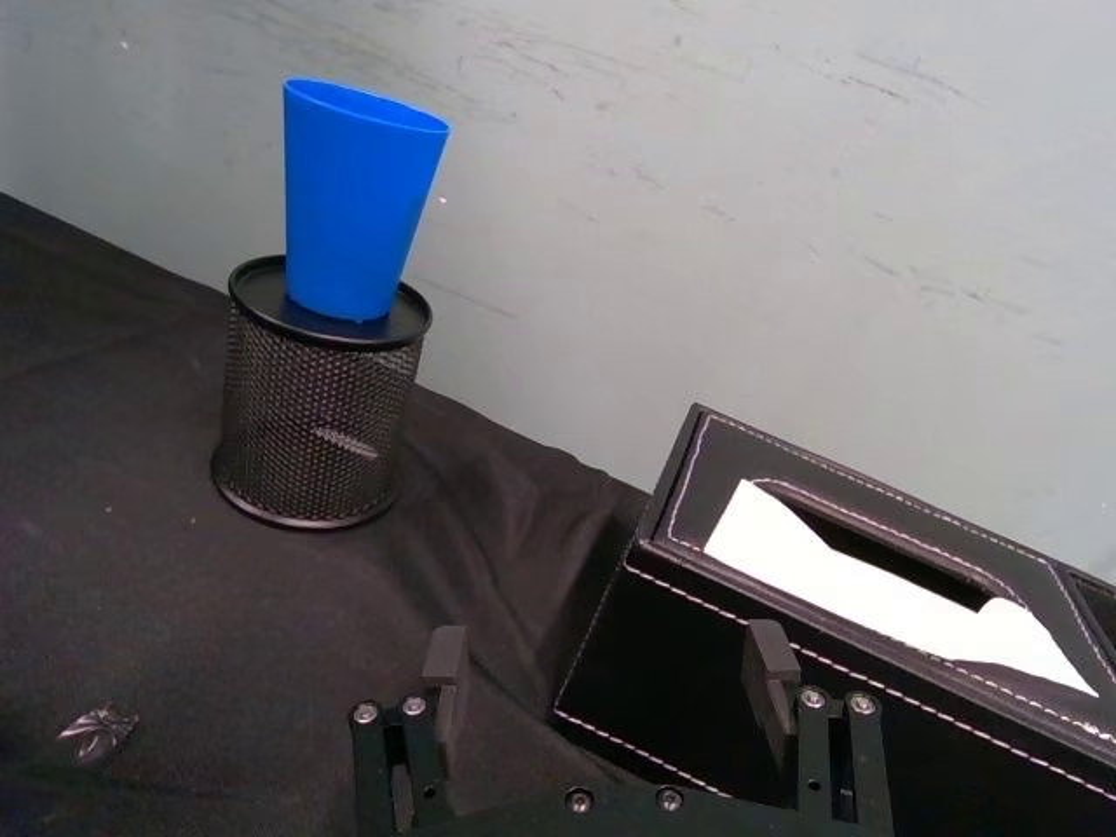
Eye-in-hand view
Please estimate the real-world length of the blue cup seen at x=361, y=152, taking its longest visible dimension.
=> 93 millimetres
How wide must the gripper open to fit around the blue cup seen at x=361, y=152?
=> 50 millimetres
